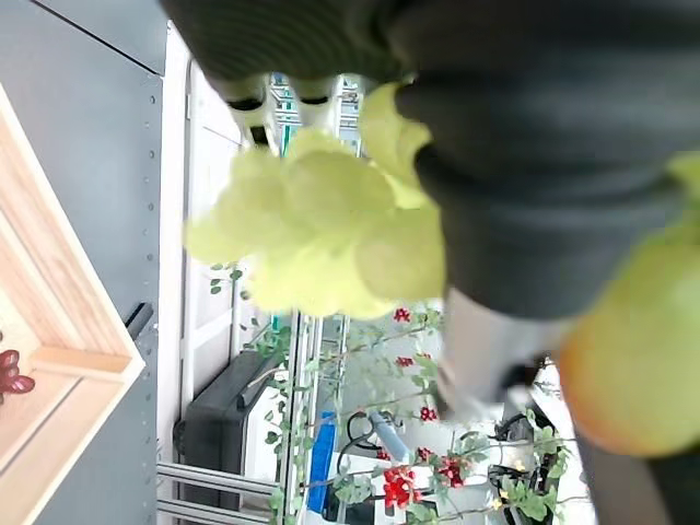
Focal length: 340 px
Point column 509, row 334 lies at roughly 7cm from the camera.
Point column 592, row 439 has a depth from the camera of 8cm.
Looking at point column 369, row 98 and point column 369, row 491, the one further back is point column 369, row 491.
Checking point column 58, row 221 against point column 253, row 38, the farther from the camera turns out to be point column 58, row 221.
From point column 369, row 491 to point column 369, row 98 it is 97cm.
